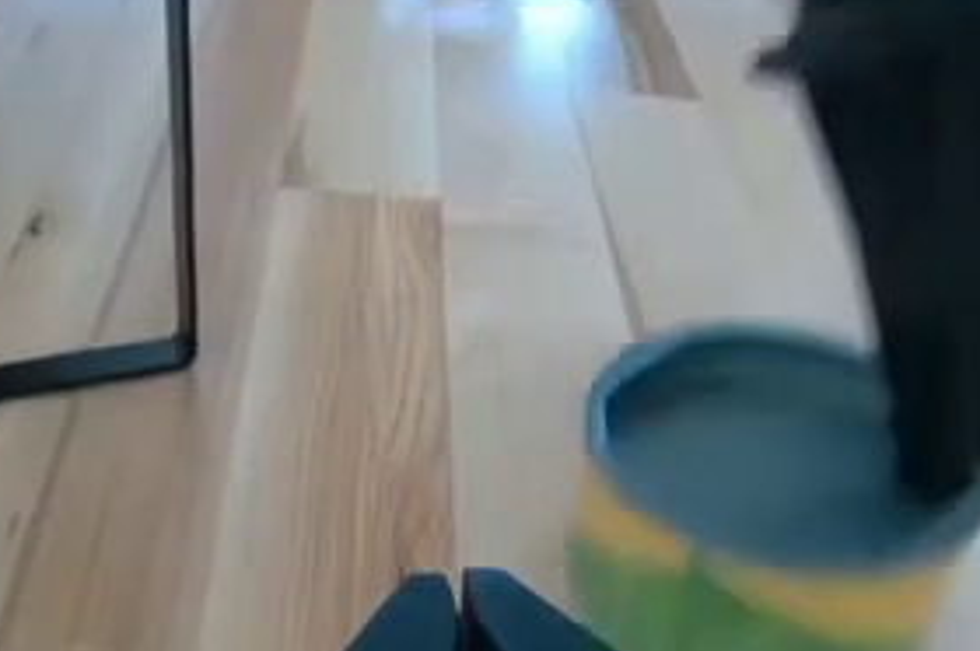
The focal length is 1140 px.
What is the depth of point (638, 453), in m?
0.192
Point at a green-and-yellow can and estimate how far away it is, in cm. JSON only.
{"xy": [764, 558], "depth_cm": 17.0}
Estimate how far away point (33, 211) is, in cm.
28.6
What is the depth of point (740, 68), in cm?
39.0
